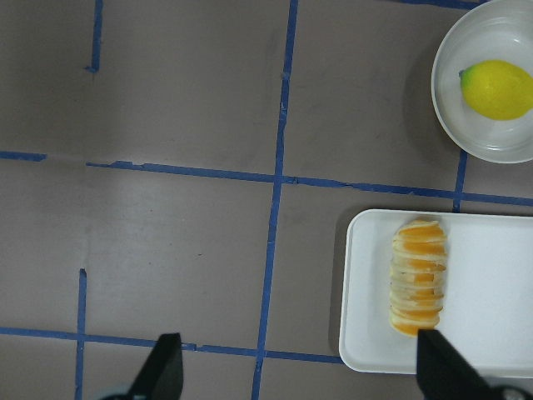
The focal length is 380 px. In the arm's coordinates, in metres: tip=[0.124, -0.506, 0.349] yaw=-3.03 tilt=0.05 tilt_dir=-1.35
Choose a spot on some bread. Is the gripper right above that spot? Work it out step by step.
Bread: at (417, 277)
Where the gripper would land: (280, 232)
Offset right in the picture ≈ 0.168 m
Offset up in the picture ≈ -0.052 m
Picture right, in the arm's axes = (cos(yaw), sin(yaw)) = (cos(-3.03), sin(-3.03)) = (-0.994, -0.111)
Picture up, in the arm's axes = (-sin(yaw), cos(yaw)) = (0.111, -0.994)
Move = offset right × picture right + offset up × picture up = 0.168 × (-0.994, -0.111) + (-0.052) × (0.111, -0.994) = (-0.173, 0.033) m
New position = tip + move = (0.124, -0.506) + (-0.173, 0.033) = (-0.049, -0.473) m
Length of the move = √((-0.173)² + 0.033²) = 0.176 m
Lined up (within 0.02 m)? 0.176 ≥ 0.02, so no
